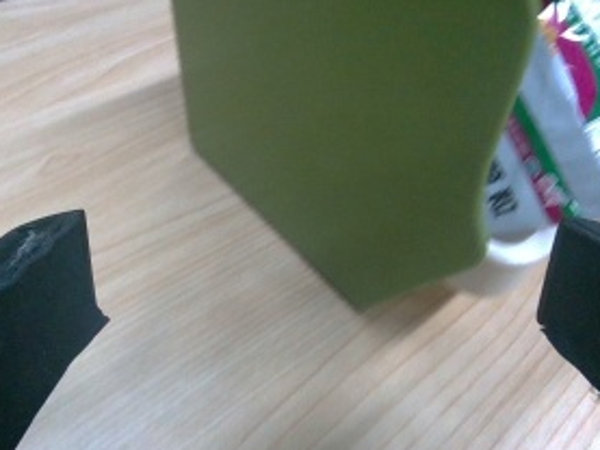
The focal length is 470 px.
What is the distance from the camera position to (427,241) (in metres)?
0.13

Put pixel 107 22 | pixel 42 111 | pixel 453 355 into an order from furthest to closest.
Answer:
pixel 107 22
pixel 42 111
pixel 453 355

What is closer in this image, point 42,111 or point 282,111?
point 282,111

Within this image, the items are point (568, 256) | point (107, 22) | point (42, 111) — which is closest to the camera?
point (568, 256)

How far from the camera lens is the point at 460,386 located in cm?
16.6

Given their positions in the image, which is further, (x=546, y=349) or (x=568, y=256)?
(x=546, y=349)

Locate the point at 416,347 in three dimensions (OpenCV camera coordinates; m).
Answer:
(0.042, 0.044, 0.174)

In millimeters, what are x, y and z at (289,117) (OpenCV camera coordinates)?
(-4, -35, 151)

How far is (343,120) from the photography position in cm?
13.1

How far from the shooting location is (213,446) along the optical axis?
0.15 m

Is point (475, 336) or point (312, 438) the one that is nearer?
point (312, 438)

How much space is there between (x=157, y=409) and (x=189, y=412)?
11 mm

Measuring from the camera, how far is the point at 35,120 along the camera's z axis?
24.0 cm

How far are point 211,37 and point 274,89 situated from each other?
0.119 ft

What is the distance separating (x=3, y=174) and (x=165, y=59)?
119mm

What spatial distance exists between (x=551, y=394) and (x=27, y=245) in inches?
6.64

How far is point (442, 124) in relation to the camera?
0.10 metres

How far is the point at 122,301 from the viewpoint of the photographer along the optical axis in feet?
0.58

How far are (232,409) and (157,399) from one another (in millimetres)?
26

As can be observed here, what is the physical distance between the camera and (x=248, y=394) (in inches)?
6.21

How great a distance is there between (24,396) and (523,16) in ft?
0.33

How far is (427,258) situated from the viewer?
131 mm

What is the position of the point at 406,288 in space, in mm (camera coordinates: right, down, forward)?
(32, 20, 147)
